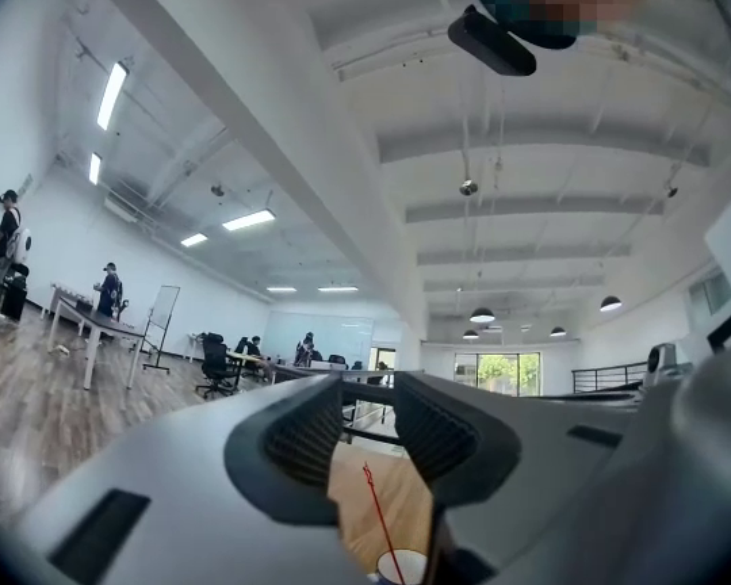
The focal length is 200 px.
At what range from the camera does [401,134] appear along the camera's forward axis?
2.038m

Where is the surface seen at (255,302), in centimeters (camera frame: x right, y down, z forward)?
(-329.4, 34.8, 572.1)

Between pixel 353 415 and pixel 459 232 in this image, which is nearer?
pixel 353 415

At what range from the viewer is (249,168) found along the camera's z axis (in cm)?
256.6

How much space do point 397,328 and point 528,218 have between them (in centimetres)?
402.0

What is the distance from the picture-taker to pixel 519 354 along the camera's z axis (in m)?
4.678

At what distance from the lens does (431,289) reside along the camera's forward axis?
18.645 feet

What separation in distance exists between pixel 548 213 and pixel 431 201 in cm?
206.0

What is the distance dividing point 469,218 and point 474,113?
1.868 meters

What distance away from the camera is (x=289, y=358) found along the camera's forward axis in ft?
17.999

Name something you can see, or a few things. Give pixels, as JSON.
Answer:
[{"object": "stick", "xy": [386, 528]}, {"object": "cup", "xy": [400, 576]}]

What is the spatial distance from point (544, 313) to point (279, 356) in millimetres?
7924

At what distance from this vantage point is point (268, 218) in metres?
2.639

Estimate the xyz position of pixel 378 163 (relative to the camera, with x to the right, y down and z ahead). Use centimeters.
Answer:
(16.4, -164.5, 229.9)

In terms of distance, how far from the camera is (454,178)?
2.581 m

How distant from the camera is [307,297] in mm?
5983

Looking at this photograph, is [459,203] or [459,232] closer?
[459,203]

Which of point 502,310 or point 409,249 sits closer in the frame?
point 409,249
